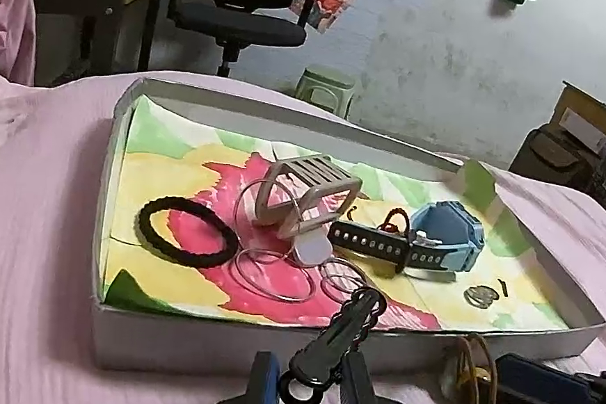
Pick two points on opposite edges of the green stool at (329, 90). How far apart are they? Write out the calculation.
Physical size ≈ 25.4 cm
Opposite edges: (300, 77), (352, 100)
Apparent size = √((352 − 300)² + (100 − 77)²) = 57 px
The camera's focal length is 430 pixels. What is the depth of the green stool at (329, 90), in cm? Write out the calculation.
Depth = focal length × physical size / apparent size = 430 × 25.4 / 57 = 191.6 cm
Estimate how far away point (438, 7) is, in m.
1.886
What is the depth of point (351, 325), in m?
0.133
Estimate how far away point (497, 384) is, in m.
0.169
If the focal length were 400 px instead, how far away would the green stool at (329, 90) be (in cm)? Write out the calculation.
Depth = focal length × physical size / apparent size = 400 × 25.4 / 57 = 178.2 cm
